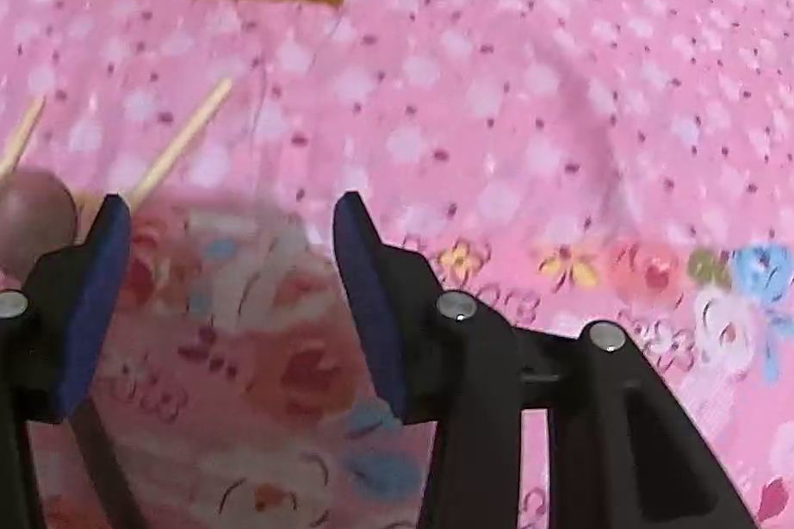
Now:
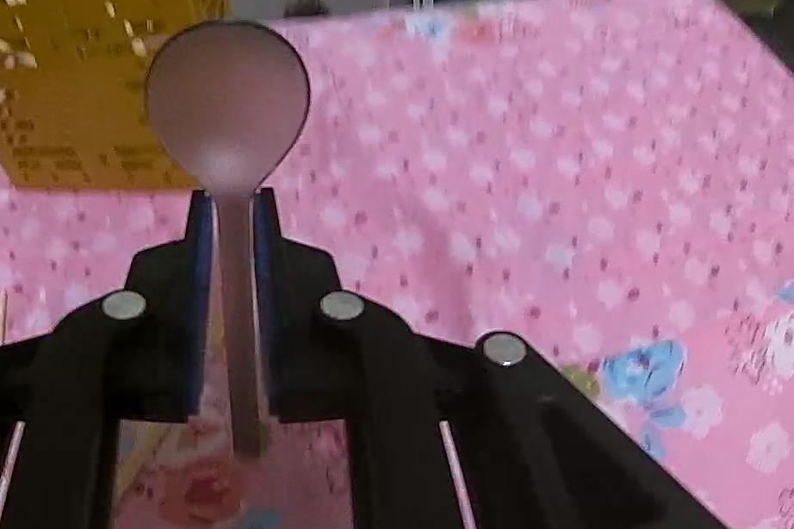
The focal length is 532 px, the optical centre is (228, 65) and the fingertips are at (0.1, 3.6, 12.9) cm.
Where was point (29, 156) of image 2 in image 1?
out of view
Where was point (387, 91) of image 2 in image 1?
out of view
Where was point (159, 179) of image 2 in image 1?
out of view
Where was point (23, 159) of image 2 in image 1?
out of view
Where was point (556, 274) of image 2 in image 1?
[685, 149]
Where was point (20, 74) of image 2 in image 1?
out of view
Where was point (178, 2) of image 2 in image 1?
out of view
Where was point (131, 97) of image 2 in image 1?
out of view
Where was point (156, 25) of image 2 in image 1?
out of view
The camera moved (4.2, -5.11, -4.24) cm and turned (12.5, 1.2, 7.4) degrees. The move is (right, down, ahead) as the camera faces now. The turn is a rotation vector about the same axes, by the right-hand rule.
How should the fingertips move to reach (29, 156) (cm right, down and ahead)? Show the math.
In image 1: out of view, so can't triangulate
Depth by eye ≈ 30.4 cm
Right of the camera ≈ -12.1 cm
Down from the camera ≈ 5.5 cm
Offset = (right, down, depth) - fingertips = (-12.1, 5.5, 30.4) - (0.1, 3.6, 12.9) = (-12.2, 1.9, 17.5) cm
Would closing now pinch that exact spot? no
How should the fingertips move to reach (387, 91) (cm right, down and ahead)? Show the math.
In image 1: out of view, so can't triangulate
Depth by eye ≈ 33.3 cm
Right of the camera ≈ 10.3 cm
Down from the camera ≈ 1.7 cm
Offset = (right, down, depth) - fingertips = (10.3, 1.7, 33.3) - (0.1, 3.6, 12.9) = (10.2, -1.9, 20.4) cm
Would closing now pinch that exact spot? no
